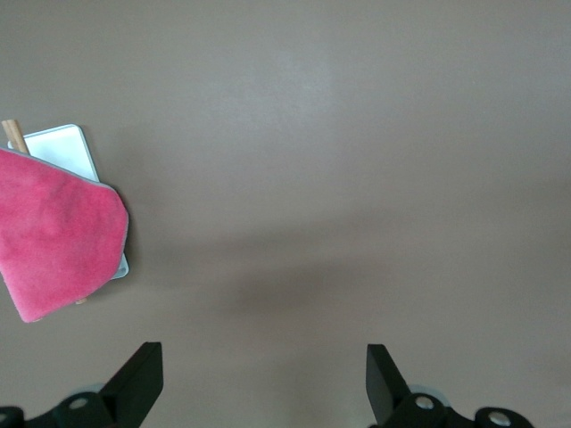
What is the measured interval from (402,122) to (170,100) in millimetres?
338

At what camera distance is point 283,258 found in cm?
55.1

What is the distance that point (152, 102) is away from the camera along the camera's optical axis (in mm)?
492

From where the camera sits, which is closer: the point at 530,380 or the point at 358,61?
the point at 358,61

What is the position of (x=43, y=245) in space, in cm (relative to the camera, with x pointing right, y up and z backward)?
(-31.0, -3.5, -43.4)

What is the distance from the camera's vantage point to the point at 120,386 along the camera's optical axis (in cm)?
11.4

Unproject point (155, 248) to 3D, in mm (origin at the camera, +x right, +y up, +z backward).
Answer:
(-208, -48, -542)

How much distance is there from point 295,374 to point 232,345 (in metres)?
0.122

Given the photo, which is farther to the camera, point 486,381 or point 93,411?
point 486,381

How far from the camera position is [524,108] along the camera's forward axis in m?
0.508

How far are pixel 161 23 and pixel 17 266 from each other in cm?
36.4

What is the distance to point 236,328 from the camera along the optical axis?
57.7cm

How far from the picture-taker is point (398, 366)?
60.1 cm

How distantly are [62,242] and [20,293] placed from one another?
0.248 ft

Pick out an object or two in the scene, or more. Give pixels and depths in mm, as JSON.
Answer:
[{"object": "towel", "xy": [58, 237], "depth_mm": 445}]

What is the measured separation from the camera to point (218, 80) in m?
0.488

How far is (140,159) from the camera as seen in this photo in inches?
20.11

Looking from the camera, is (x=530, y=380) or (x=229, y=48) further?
(x=530, y=380)
